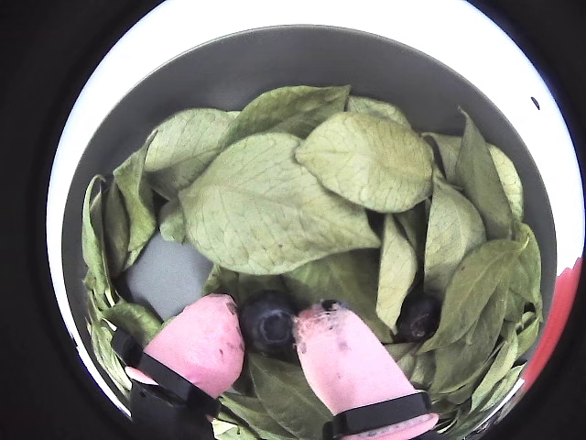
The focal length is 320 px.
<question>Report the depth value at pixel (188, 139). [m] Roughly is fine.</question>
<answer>Around 0.10 m.</answer>
